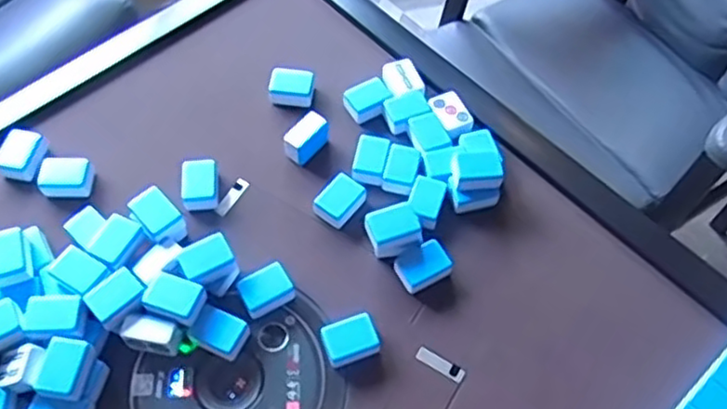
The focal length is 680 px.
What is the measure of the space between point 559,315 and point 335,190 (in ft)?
0.949

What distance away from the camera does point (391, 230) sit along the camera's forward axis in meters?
0.748

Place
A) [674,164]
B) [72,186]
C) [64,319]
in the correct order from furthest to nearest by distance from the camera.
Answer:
1. [674,164]
2. [72,186]
3. [64,319]

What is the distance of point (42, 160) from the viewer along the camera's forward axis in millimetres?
833

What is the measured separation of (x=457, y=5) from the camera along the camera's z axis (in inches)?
53.19

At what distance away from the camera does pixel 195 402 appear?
695 millimetres

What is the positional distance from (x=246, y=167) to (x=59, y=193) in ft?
0.729

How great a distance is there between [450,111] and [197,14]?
408mm

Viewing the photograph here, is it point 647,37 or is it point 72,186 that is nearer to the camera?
point 72,186

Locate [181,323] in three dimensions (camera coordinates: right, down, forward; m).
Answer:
(-0.186, 0.122, 0.698)

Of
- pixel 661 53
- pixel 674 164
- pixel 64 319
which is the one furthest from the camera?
pixel 661 53

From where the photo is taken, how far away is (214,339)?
0.700m

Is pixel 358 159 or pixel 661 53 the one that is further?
pixel 661 53

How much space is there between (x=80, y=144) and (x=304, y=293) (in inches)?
13.48

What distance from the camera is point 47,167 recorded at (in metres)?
0.815

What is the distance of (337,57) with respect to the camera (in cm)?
94.6

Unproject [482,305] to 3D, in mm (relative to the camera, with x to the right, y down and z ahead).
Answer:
(132, 111, 752)

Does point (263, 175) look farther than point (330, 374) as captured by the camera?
Yes

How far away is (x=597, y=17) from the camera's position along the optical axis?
4.670 feet

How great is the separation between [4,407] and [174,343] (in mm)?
170

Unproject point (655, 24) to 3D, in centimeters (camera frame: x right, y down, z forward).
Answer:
(58.2, -35.8, 135.8)

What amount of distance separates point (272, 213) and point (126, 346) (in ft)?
0.720

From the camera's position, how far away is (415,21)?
2.111 m
